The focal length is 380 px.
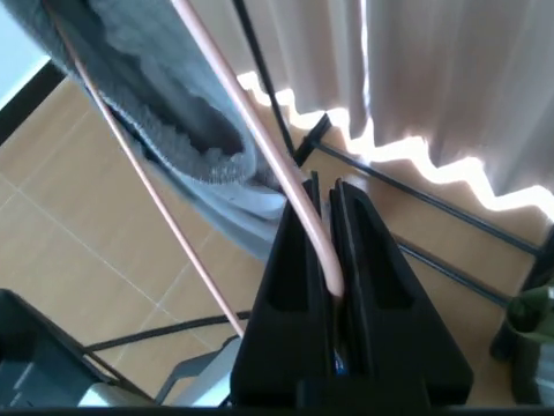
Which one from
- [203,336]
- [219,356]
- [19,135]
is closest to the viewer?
[219,356]

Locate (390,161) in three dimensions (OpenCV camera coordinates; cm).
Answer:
(34.1, -14.0, 110.8)

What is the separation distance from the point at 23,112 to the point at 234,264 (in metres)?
1.174

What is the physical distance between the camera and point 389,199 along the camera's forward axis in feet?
3.525

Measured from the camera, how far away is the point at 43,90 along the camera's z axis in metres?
1.628

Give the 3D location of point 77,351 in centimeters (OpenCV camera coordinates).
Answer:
(-22.6, 16.4, 43.7)

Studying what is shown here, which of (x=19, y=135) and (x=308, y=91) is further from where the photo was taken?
(x=19, y=135)

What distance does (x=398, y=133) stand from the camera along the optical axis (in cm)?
106.9

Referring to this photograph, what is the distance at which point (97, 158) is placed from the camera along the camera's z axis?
56.14 inches

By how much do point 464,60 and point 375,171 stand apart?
0.419 metres

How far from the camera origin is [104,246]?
1277 mm

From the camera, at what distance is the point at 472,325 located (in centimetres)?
89.7

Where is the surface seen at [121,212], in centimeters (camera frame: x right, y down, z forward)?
(-52.9, 1.4, 131.4)

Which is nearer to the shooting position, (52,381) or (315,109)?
(52,381)

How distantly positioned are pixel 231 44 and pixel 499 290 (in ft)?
3.282

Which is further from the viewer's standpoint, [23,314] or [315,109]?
[315,109]

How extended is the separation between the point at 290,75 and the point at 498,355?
0.913 metres

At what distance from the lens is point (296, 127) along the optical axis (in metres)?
1.251

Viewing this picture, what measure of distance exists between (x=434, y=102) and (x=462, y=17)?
0.843 feet

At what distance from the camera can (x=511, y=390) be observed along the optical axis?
2.687 feet

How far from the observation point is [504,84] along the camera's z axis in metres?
0.742

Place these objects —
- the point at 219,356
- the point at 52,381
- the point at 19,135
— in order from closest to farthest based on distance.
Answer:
the point at 52,381 → the point at 219,356 → the point at 19,135

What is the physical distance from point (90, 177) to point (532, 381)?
4.734 feet
